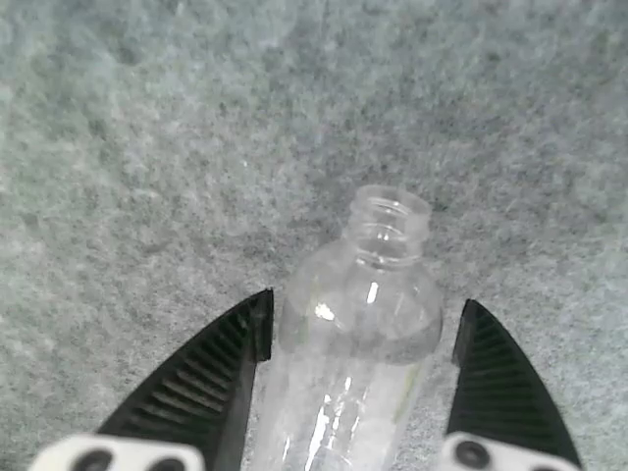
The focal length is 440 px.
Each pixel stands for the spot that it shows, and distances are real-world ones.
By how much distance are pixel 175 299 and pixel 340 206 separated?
0.062 meters

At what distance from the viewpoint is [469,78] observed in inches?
4.36

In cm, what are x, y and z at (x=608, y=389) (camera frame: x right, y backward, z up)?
(9.9, -15.3, -5.3)

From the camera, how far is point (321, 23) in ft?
0.347

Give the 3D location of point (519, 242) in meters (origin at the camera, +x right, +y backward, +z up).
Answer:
(0.058, -0.130, -0.002)

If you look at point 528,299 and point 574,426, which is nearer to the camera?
point 528,299

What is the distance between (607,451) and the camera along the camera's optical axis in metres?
0.166

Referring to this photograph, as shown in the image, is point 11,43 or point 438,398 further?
point 438,398

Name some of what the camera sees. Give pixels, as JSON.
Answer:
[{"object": "clear bottle", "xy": [343, 393]}]

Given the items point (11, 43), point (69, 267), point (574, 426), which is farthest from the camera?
point (574, 426)

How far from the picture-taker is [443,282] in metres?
0.136

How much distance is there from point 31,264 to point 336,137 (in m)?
0.102

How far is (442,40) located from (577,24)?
3.2cm

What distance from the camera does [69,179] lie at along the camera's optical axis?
4.93 inches

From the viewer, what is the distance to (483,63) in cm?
10.9

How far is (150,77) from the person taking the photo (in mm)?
113

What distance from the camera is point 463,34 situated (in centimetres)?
10.6

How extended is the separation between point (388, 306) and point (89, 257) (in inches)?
3.62
